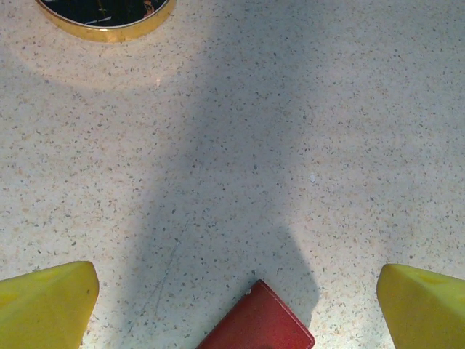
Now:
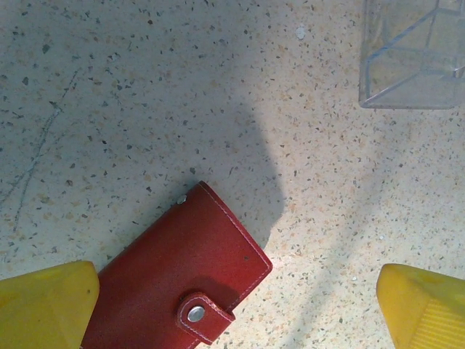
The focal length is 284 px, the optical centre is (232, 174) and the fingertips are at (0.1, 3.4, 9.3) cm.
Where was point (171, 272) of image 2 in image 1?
[244, 343]
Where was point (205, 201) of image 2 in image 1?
[262, 292]
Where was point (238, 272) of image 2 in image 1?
[291, 344]
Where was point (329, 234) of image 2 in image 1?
[360, 316]
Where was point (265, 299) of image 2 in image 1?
out of view
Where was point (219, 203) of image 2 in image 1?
[272, 293]
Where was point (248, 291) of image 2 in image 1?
out of view
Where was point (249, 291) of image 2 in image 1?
out of view
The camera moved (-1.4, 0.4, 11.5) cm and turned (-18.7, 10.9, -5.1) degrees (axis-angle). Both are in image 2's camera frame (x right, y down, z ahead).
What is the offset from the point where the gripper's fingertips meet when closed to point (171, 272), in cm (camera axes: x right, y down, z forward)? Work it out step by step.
Same point in image 1: (244, 343)
Lens distortion: small, but the parallax is too slight for a reliable depth
Estimated depth ≈ 15.4 cm
Right of the camera = (x - centre x) × depth / focal length = (171 - 232) × 15.4 / 284 = -3.3 cm
Down from the camera = (y - centre y) × depth / focal length = (272 - 174) × 15.4 / 284 = 5.3 cm
Offset = (right, down, depth) - fingertips = (-3.3, 5.3, 15.4) - (0.1, 3.4, 9.3) = (-3.4, 1.9, 6.1) cm
Would closing now pinch that exact spot? no
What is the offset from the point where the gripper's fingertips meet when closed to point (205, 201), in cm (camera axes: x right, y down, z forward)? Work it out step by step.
Same point in image 1: (262, 292)
Lens distortion: small
Corrected for the turn = (262, 292) rotated by (18.7, -10.9, 5.1) degrees = (201, 193)
Parallax in y = 193 - 201 = -8 px, too small to triangulate
Estimated depth ≈ 15.9 cm
Right of the camera = (x - centre x) × depth / focal length = (205 - 232) × 15.9 / 284 = -1.5 cm
Down from the camera = (y - centre y) × depth / focal length = (201 - 174) × 15.9 / 284 = 1.5 cm
Offset = (right, down, depth) - fingertips = (-1.5, 1.5, 15.9) - (0.1, 3.4, 9.3) = (-1.6, -1.9, 6.6) cm
Would closing now pinch that exact spot? no
